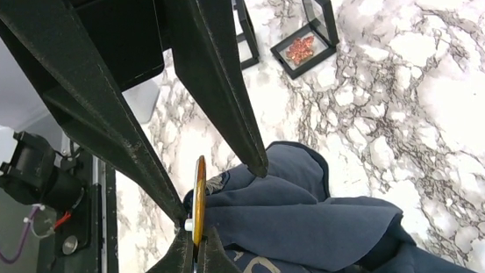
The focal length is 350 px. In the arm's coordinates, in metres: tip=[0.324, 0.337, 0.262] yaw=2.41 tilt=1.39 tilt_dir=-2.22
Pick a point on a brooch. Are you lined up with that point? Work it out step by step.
Brooch: at (200, 191)
Spot straight below the gripper: (199, 234)
Error right in the picture ≈ 0.012 m
Error up in the picture ≈ 0.008 m
Picture right, in the arm's axes = (cos(yaw), sin(yaw)) = (cos(2.41), sin(2.41)) = (-0.744, 0.668)
Picture up, in the arm's axes = (-sin(yaw), cos(yaw)) = (-0.668, -0.744)
Move = error right × picture right + error up × picture up = 0.012 × (-0.744, 0.668) + 0.008 × (-0.668, -0.744) = (-0.014, 0.002) m
Goal = tip + move = (0.324, 0.337) + (-0.014, 0.002) = (0.310, 0.339) m
Length of the move = √((-0.014)² + 0.002²) = 0.014 m
Lined up (within 0.02 m)? 0.014 < 0.02, so yes
